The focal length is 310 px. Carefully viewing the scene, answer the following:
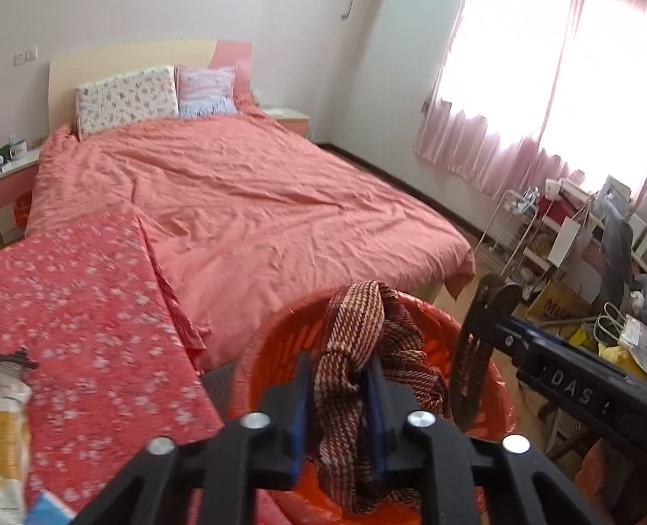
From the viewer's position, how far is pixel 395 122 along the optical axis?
2.442 meters

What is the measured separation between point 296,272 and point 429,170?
2028mm

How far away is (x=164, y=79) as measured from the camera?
151.1 cm

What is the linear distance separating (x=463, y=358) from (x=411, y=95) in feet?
8.591

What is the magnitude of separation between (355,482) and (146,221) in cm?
86.1

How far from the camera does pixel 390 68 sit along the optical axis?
2301 millimetres

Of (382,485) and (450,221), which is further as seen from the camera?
(450,221)

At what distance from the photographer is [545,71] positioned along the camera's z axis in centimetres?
135.3

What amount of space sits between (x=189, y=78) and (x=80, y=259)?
1915 mm

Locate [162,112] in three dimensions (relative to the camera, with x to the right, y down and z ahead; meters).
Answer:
(-0.980, -0.925, 1.555)

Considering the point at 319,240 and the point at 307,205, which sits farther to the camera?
the point at 307,205

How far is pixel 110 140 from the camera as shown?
4.118 ft

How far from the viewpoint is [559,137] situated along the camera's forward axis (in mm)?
1461

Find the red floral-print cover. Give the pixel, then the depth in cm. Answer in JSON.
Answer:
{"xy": [87, 285], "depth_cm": 25.7}

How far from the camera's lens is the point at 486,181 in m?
1.923

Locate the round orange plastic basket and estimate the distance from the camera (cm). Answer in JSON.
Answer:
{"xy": [489, 402], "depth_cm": 26.8}

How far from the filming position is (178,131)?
145.6cm

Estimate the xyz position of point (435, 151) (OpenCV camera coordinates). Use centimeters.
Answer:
(85.2, -87.5, 220.5)

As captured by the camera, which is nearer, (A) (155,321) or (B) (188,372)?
(B) (188,372)
